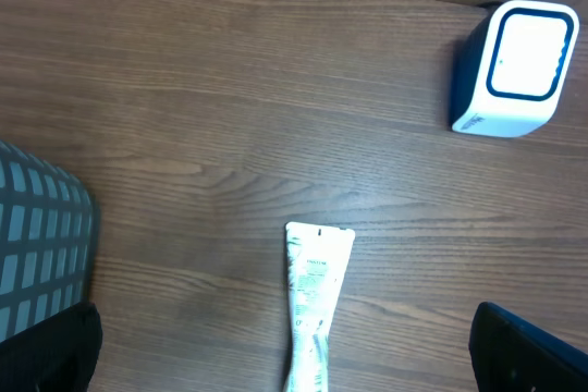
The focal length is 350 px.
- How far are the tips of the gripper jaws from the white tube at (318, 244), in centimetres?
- around 30.1 centimetres
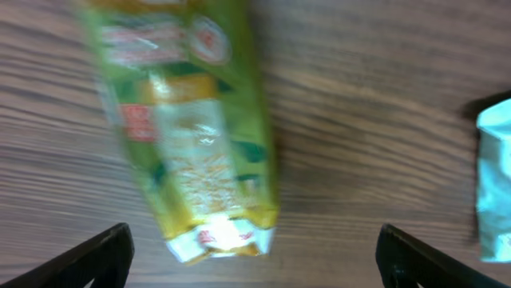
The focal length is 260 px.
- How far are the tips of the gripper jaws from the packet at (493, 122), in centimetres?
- around 15.0 centimetres
